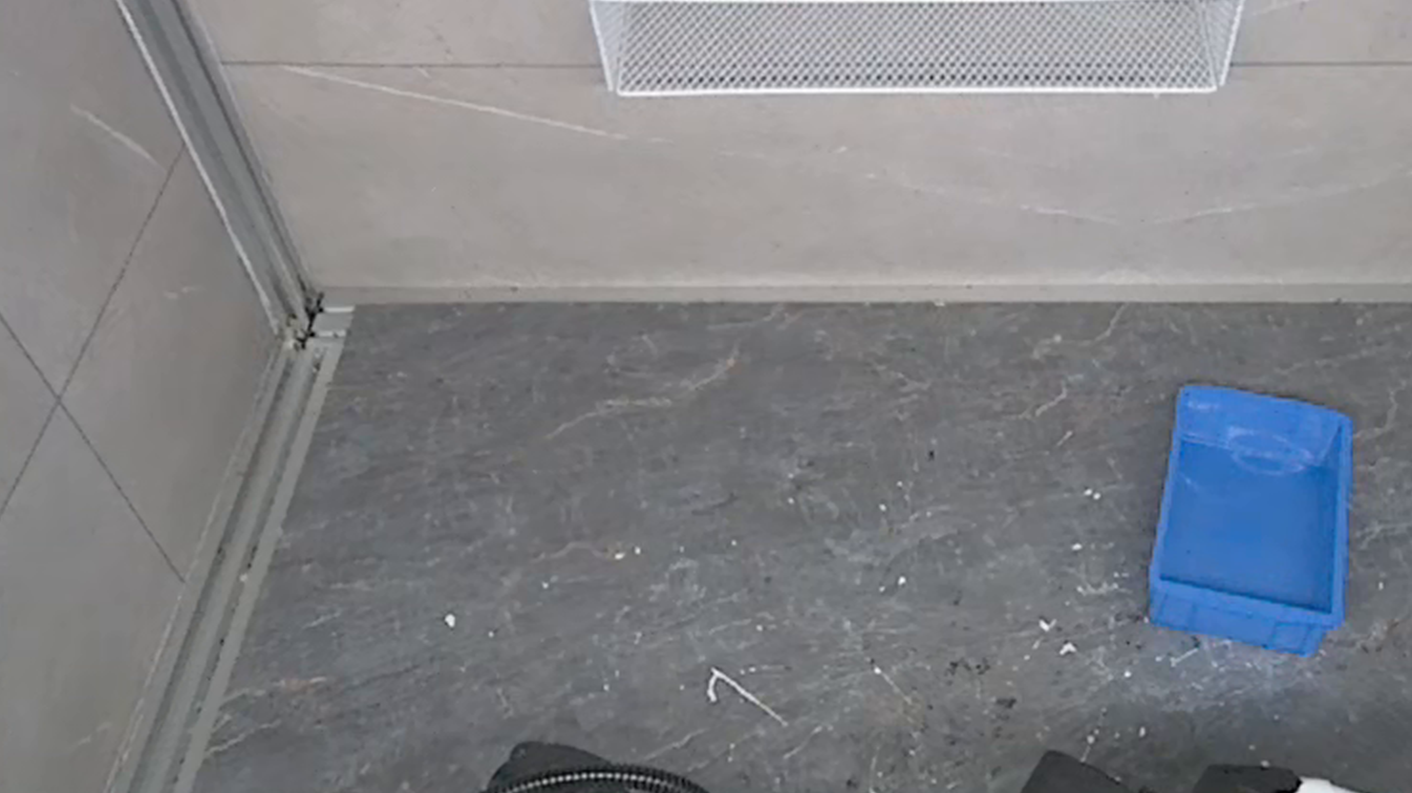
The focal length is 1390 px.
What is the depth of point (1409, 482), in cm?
111.2
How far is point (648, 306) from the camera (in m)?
1.23
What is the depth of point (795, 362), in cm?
119.7
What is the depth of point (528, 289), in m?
1.27
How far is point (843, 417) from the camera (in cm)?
115.4
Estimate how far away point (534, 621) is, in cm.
103.0
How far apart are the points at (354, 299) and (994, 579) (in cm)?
64.0
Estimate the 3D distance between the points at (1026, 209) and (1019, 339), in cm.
11.2
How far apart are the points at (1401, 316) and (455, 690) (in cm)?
84.2
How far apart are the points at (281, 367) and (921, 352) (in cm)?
57.6
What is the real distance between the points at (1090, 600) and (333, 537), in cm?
58.2
